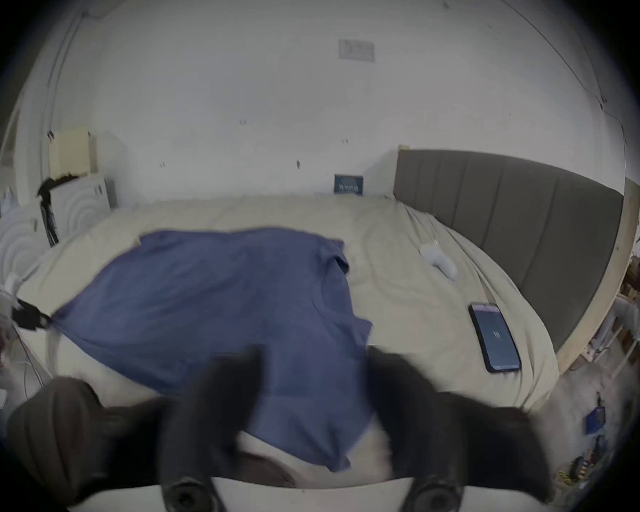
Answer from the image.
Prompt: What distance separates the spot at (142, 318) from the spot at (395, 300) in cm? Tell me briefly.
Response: Around 43.9 cm.

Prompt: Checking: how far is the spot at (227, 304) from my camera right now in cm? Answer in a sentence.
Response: The spot at (227, 304) sits about 31.2 cm away.

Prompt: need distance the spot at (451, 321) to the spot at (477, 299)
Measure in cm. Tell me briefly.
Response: Roughly 10.5 cm.

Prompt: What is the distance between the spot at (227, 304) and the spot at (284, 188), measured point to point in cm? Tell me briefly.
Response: Just about 103.0 cm.

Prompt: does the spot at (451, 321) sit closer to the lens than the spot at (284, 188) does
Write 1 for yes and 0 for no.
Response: 1

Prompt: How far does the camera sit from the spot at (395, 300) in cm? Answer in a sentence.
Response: It's about 33.6 cm away.

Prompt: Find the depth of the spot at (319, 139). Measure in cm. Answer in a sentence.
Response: It's 108.2 cm away.

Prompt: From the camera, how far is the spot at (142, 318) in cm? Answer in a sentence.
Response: It's about 24.1 cm away.

